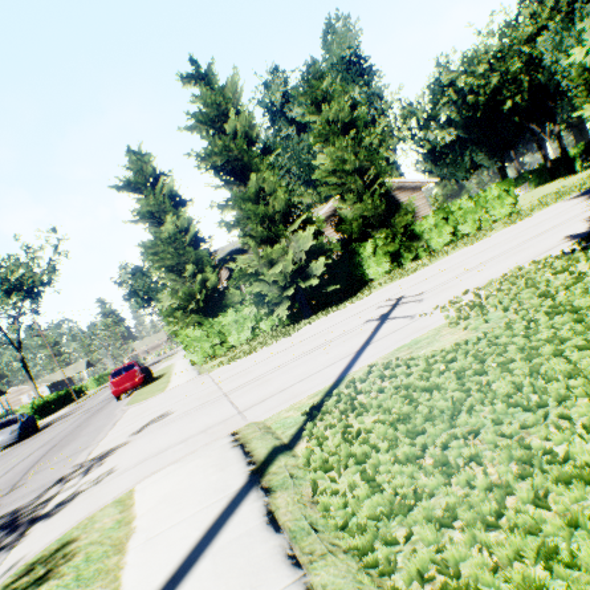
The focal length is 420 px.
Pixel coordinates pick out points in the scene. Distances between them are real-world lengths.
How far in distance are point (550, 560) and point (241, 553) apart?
183cm

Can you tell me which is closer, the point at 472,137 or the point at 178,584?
the point at 178,584

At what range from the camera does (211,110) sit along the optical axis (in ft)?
61.0

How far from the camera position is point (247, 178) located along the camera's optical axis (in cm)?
1966

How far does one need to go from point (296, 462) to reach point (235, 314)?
1809 cm

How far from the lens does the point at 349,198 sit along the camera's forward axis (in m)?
24.5

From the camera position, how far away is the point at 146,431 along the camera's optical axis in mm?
8955

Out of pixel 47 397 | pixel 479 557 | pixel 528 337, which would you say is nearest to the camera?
pixel 479 557

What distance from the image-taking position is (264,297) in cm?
1916

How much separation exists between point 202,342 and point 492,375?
61.5 feet

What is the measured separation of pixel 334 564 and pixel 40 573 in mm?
3316

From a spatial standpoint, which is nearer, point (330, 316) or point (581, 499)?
point (581, 499)

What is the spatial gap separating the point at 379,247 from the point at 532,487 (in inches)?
887

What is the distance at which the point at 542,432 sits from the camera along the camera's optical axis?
260 cm

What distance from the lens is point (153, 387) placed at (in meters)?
19.4

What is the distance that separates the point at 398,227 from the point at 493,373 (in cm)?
2103

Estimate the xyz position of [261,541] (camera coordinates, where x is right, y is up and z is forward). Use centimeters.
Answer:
(-22, -165, 272)

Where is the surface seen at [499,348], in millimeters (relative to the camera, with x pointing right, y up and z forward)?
(2226, -588, 4549)

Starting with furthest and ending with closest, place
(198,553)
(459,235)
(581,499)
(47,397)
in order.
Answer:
(47,397) → (459,235) → (198,553) → (581,499)

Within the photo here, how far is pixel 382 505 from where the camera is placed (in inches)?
105

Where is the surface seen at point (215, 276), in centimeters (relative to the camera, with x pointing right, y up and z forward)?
(-448, 97, 2423)

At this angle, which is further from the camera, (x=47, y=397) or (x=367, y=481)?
(x=47, y=397)

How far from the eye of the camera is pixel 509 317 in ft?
18.4
